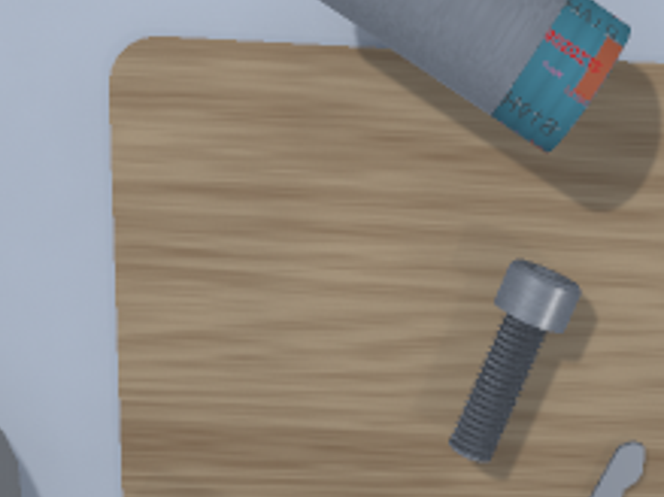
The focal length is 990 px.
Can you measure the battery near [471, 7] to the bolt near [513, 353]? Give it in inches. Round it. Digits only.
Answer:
3
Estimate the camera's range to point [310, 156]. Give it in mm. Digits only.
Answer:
246
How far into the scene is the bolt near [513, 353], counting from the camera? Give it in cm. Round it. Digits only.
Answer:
23
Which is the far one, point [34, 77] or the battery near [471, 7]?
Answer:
point [34, 77]
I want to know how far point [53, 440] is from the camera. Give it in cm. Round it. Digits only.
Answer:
27
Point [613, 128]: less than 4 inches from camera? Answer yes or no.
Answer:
No
